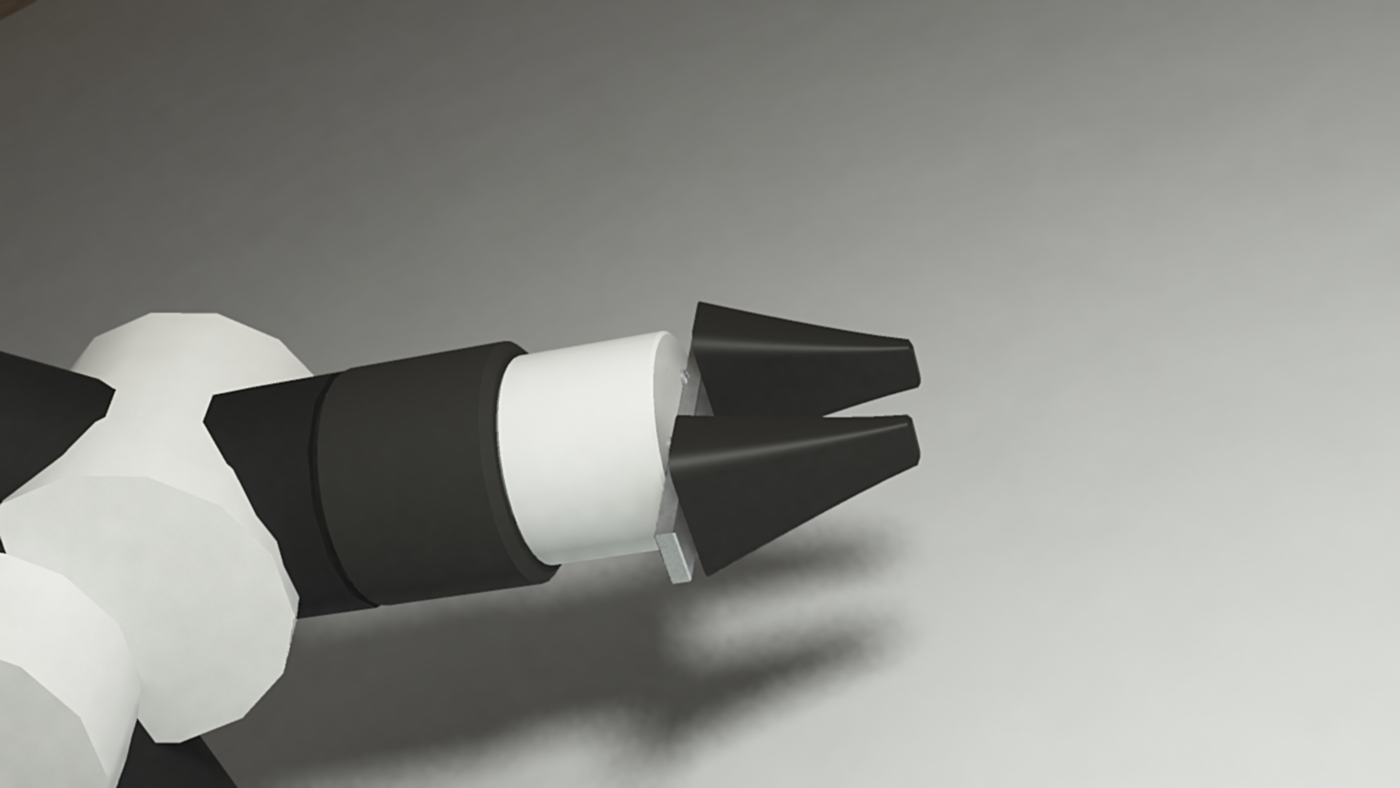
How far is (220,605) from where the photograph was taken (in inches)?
20.65

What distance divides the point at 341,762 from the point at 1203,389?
36.4cm

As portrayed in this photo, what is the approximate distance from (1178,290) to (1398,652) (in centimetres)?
24.7

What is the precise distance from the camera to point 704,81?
1208 millimetres

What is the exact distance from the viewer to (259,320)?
117.0cm

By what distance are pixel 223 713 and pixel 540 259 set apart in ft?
1.798

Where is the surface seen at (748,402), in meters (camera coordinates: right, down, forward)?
(0.015, 0.003, 0.540)

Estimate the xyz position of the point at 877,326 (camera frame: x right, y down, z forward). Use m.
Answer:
(0.082, -0.031, 0.822)

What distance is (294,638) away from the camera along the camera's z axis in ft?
2.624

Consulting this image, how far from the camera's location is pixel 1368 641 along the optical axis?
1.753 ft

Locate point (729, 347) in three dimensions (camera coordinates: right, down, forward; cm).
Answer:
(0.9, -1.4, 53.1)

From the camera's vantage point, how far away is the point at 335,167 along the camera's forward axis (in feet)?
4.574

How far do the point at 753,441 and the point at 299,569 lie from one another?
0.144 m

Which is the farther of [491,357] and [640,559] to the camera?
[640,559]

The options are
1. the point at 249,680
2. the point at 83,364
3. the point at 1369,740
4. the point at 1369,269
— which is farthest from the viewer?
the point at 1369,269

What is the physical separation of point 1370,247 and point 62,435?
0.497 m

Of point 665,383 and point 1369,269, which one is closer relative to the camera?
point 665,383

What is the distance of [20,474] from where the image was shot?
0.509 metres

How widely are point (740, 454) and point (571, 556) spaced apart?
0.070m

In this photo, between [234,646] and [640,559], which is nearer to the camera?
[234,646]

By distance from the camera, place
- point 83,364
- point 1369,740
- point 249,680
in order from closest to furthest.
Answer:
point 1369,740
point 249,680
point 83,364

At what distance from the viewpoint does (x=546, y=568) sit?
1.756 feet

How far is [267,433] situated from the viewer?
528mm
